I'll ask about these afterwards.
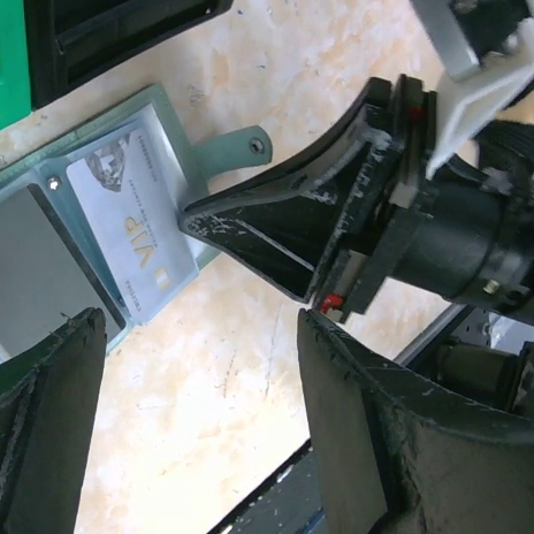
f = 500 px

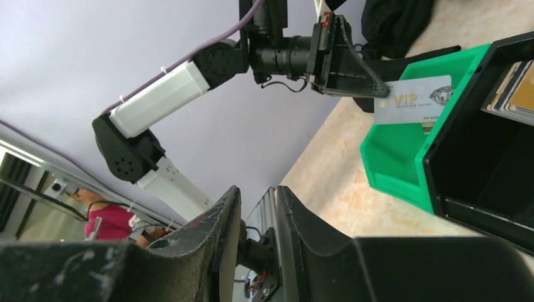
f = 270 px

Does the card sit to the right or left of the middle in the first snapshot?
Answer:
left
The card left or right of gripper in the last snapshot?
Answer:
right
